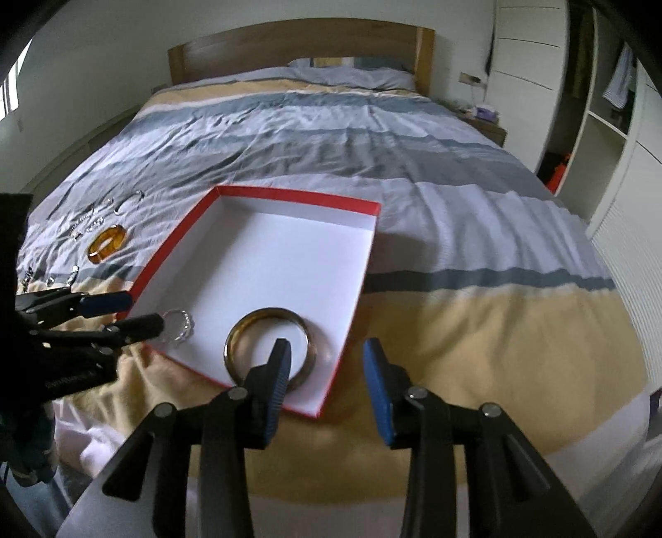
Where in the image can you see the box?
(352, 290)

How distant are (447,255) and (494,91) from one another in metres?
1.920

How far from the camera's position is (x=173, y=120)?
79.4 centimetres

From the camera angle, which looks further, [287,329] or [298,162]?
[298,162]

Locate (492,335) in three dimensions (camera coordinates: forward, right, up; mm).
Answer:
(189, 147, -51)

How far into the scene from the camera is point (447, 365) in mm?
181

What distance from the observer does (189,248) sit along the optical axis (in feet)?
0.860

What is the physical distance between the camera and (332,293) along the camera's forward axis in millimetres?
231

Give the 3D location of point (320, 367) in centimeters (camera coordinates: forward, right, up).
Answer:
(18.6, -0.5, -6.7)

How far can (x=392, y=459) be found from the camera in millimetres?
139

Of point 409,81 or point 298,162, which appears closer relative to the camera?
point 298,162

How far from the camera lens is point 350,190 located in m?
0.325

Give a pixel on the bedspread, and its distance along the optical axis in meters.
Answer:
(476, 257), 0.245 meters

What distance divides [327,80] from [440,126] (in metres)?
0.870

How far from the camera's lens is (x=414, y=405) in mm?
69

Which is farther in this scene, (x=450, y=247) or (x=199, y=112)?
(x=199, y=112)

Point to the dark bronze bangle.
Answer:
(273,348)

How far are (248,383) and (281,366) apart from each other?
0.017 meters

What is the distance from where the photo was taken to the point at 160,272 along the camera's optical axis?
0.743 ft

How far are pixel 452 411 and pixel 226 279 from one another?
0.755 feet
